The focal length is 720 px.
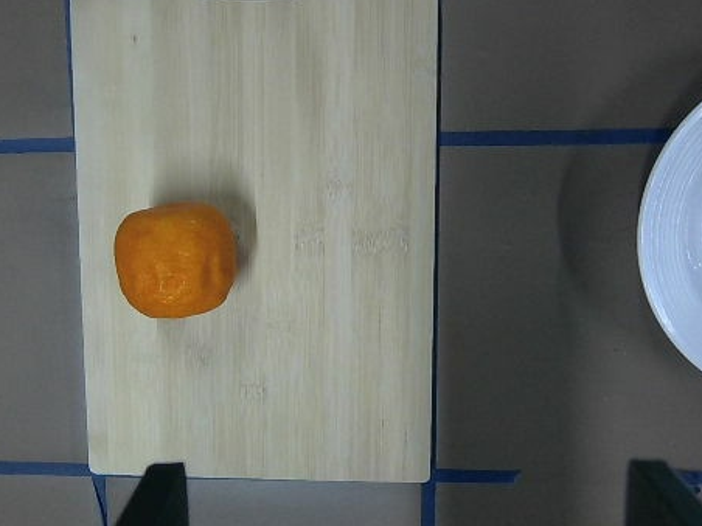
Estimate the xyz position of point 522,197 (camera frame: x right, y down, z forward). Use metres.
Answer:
(0.115, -0.044, 0.484)

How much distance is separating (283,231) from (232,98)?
0.094m

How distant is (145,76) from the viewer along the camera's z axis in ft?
1.540

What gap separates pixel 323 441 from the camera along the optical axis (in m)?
0.509

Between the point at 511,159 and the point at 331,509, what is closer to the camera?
the point at 511,159

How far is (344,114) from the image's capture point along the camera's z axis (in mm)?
467

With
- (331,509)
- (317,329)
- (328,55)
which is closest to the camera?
(328,55)

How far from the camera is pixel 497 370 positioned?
50.5cm

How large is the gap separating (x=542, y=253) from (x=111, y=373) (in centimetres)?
30.9

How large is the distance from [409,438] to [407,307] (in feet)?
0.305

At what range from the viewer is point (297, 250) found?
483 mm

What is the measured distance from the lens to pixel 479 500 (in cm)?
52.3

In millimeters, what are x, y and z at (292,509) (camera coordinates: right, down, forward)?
(-42, 177, 529)

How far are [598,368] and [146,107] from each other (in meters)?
0.354

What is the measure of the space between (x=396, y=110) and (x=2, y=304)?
31.1 cm

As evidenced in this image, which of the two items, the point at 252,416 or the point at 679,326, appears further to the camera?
the point at 252,416

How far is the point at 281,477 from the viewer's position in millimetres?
515

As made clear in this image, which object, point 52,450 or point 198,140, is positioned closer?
point 198,140

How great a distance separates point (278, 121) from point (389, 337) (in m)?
0.163

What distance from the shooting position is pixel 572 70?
18.45 inches

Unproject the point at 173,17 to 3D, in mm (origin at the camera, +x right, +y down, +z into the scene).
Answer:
(-117, -161, 463)

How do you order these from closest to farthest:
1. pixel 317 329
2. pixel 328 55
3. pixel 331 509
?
pixel 328 55
pixel 317 329
pixel 331 509

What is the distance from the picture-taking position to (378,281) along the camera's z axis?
0.485 m
